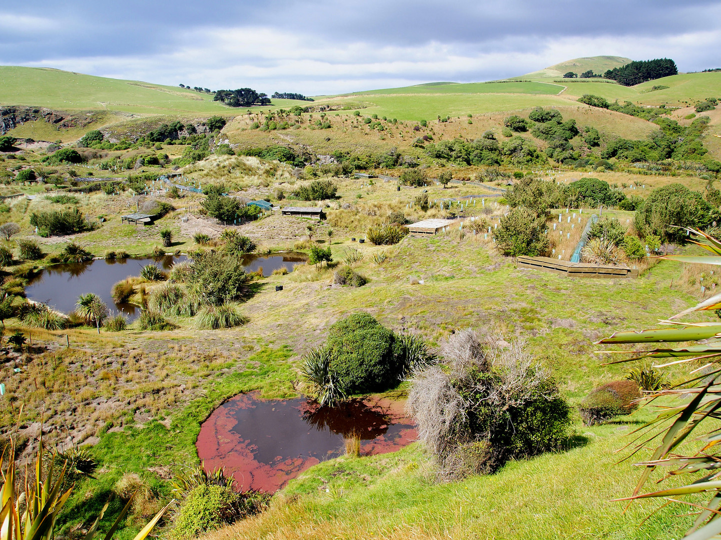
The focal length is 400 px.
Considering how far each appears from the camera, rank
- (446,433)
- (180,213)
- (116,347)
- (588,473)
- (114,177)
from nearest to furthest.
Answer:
(588,473) → (446,433) → (116,347) → (180,213) → (114,177)

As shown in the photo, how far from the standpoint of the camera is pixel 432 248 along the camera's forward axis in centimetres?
2035

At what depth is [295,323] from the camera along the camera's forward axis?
1530cm

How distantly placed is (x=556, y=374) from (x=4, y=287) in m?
25.2

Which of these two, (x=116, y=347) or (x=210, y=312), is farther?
(x=210, y=312)

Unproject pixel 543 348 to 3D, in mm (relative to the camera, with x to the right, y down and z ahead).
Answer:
(4932, 2117, 10981)

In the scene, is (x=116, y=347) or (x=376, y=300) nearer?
(x=116, y=347)

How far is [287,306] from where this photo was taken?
56.8 ft

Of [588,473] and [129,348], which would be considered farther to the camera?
[129,348]

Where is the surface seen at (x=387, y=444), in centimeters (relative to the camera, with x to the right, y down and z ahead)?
(61, 389, 901)

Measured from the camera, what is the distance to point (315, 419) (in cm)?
992

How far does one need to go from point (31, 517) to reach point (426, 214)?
2834cm

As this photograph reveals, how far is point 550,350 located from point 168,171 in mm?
55286

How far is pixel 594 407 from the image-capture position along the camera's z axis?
835cm

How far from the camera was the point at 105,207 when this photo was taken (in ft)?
120

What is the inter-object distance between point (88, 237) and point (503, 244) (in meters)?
31.1

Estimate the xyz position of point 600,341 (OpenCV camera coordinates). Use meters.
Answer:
(1.02, 0.31, 1.74)

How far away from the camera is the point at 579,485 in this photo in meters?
5.32

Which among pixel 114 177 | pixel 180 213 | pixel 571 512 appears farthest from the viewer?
pixel 114 177

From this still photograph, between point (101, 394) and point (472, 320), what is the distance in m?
10.4

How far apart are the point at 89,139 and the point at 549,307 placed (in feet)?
286

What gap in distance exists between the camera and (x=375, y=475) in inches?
304

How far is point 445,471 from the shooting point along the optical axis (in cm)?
684
